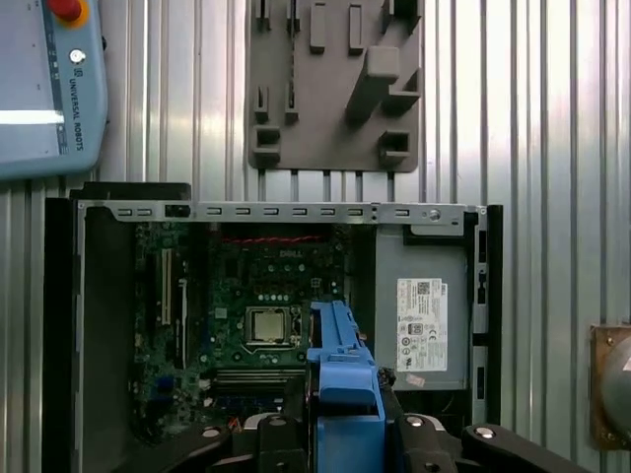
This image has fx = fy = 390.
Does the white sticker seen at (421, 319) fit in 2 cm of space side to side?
no
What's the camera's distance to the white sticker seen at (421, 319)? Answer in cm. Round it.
Estimated at 32 cm.
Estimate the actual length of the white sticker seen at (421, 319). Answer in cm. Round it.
About 8 cm, I think.
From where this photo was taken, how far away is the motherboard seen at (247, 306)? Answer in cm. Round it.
Maybe 45 cm.
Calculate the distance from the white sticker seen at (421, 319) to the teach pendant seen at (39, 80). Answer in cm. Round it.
Around 47 cm.
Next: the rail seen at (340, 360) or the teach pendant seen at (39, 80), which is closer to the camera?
The rail sits closer.
